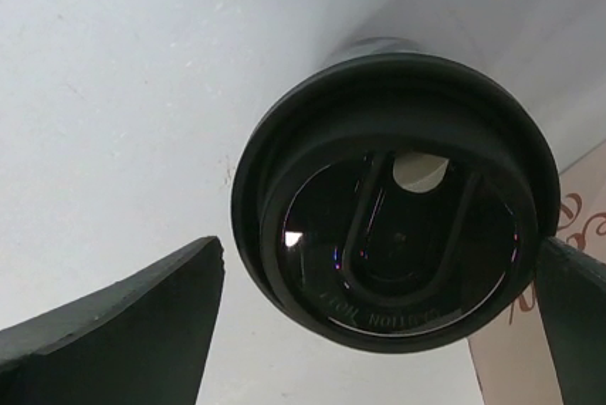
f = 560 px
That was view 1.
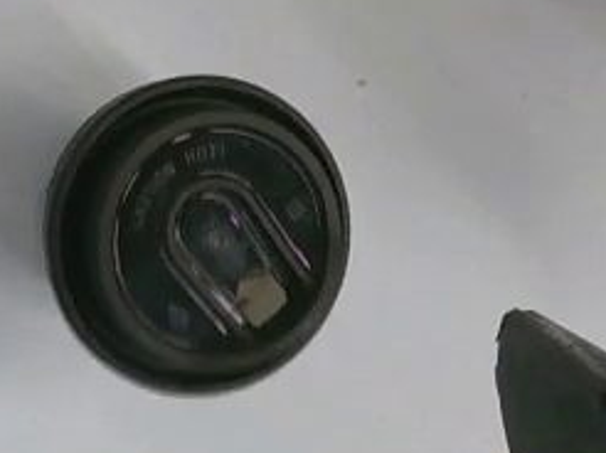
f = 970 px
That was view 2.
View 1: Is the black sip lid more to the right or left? right
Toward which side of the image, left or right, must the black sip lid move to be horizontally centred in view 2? right
